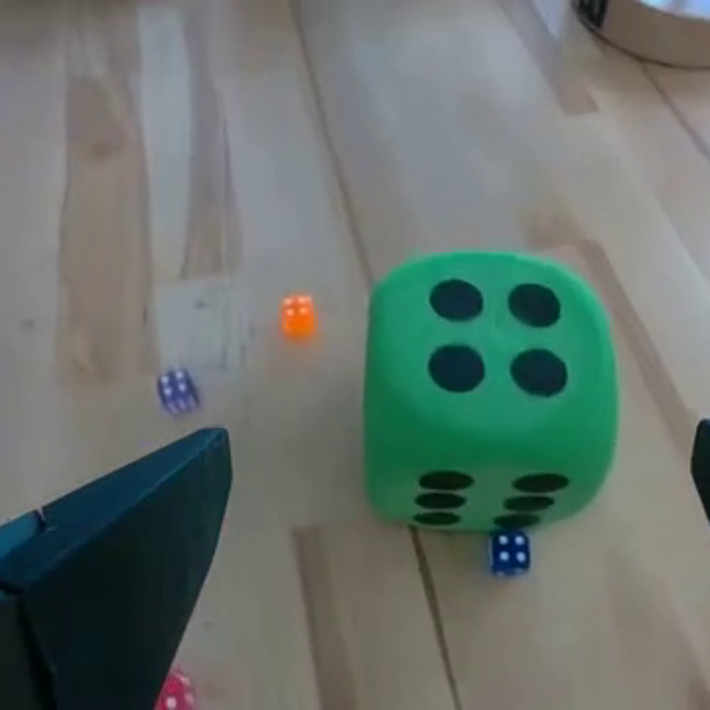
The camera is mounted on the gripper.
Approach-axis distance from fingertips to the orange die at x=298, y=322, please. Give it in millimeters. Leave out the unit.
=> 175
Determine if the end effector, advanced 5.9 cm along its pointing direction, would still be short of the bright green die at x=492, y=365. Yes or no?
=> Yes
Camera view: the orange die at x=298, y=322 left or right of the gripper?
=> left
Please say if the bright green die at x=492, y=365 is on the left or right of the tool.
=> right
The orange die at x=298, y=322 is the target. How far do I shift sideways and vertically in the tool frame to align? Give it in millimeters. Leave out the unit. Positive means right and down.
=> -63, 32
